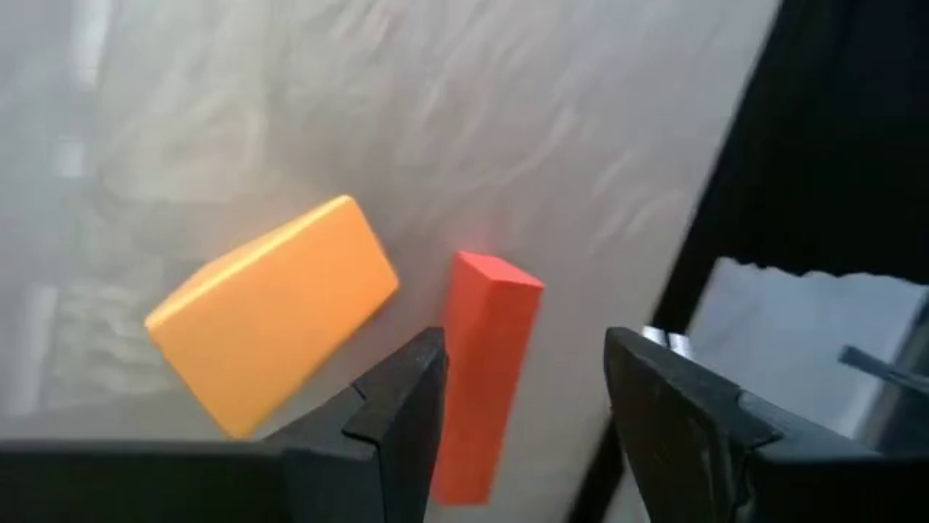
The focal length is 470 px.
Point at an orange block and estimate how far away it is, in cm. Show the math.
Location: (273, 314)
Edge pixels: (186, 384), (369, 227)
Size in pixels = sqrt((369 - 186)^2 + (384 - 227)^2) = 241 px
Physical size: about 5.2 cm
Depth = focal length * physical size / size in pixels = 470 * 5.2 / 241 = 10.1 cm
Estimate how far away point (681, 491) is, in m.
0.071
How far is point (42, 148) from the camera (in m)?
0.104
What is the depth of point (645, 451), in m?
0.082
